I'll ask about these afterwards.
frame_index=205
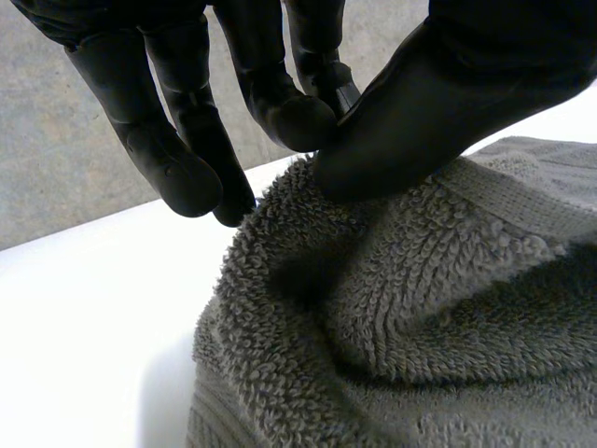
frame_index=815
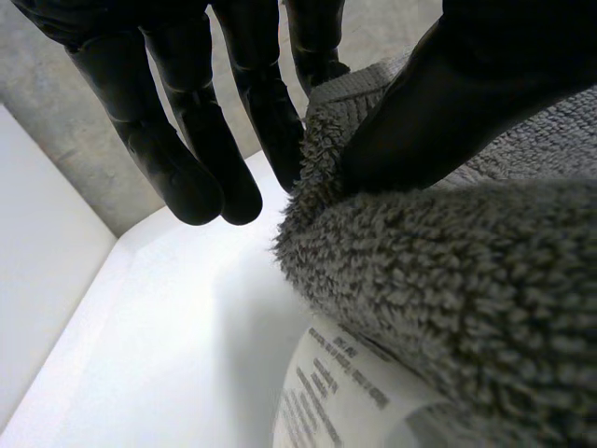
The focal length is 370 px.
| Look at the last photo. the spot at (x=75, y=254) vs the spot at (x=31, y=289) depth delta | 93 millimetres. |
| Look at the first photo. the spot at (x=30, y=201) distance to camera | 557 millimetres. |
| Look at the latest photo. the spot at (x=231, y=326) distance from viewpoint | 235 millimetres. |
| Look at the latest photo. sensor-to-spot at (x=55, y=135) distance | 520 millimetres. |
